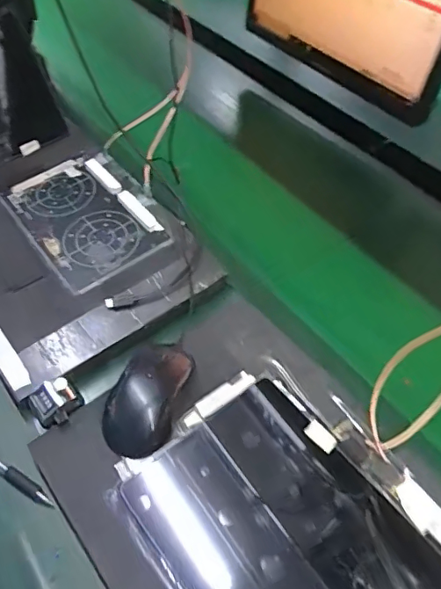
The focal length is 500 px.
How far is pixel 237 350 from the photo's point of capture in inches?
19.93

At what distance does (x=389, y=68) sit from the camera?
0.703 m

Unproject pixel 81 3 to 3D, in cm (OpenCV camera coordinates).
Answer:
(-21.9, -45.4, 75.9)

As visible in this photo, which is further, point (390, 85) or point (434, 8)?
point (390, 85)

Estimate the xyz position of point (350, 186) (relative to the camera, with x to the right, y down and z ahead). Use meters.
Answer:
(0.230, -0.194, 0.920)

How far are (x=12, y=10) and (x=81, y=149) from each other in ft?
0.705

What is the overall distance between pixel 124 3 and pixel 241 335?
2.008 feet

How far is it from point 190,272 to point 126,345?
107 millimetres

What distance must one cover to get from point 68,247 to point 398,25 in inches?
20.48

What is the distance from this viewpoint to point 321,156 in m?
0.942

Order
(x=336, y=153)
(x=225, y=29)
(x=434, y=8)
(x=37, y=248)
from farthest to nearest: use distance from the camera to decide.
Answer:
(x=225, y=29)
(x=336, y=153)
(x=434, y=8)
(x=37, y=248)

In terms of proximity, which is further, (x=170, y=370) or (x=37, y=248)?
(x=37, y=248)

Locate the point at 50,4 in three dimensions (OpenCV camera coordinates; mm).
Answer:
(-273, -463, 775)

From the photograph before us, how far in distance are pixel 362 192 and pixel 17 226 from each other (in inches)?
23.15

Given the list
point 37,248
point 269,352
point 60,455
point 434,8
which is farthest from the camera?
point 434,8

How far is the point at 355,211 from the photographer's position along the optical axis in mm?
931

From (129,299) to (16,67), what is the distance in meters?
0.787

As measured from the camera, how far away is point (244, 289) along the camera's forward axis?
63.7cm

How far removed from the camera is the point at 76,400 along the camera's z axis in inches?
17.83

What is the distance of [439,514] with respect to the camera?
16.23 inches

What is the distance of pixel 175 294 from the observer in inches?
21.34

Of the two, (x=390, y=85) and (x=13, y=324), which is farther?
(x=390, y=85)

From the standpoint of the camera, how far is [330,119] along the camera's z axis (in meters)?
0.812
